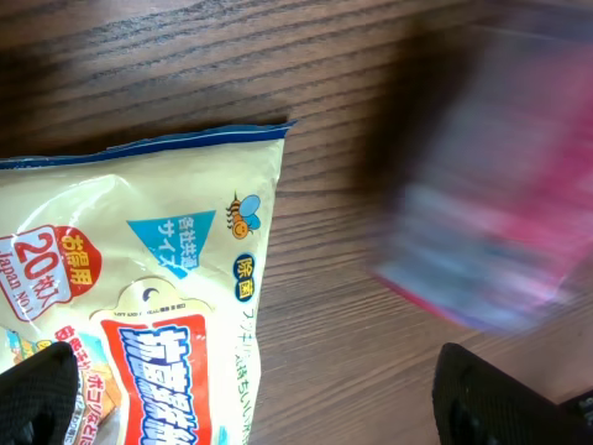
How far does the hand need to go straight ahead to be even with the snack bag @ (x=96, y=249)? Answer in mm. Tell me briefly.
Around 51 millimeters forward.

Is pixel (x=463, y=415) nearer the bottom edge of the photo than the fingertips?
Yes.

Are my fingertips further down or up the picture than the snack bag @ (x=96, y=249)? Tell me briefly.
The fingertips are further down in the picture.

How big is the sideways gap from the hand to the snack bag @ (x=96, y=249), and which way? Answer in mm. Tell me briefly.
Approximately 52 millimeters to the left.

